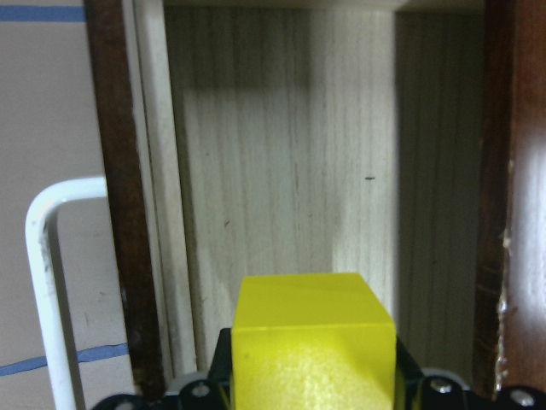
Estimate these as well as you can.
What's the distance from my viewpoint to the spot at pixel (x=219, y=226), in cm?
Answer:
18.4cm.
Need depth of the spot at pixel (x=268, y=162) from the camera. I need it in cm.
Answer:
18.5cm.
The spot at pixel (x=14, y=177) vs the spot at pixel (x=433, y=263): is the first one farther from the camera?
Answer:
Yes.
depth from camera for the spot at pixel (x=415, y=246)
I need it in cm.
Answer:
21.4cm.
